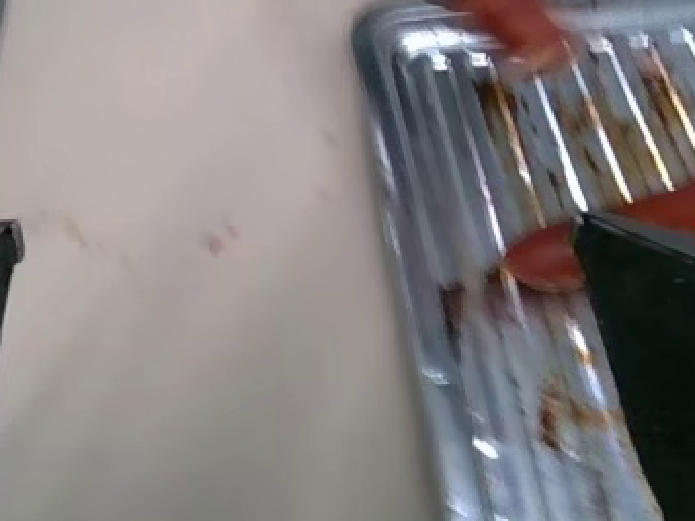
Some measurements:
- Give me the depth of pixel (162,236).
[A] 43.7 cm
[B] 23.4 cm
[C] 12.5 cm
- [B]
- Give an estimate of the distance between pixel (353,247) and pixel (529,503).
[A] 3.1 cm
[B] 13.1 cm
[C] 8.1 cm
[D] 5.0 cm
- [C]
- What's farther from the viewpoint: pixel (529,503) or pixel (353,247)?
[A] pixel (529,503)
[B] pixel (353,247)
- [B]
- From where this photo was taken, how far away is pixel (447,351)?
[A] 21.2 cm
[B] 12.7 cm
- [A]
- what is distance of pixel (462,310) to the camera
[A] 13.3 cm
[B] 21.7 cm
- [B]
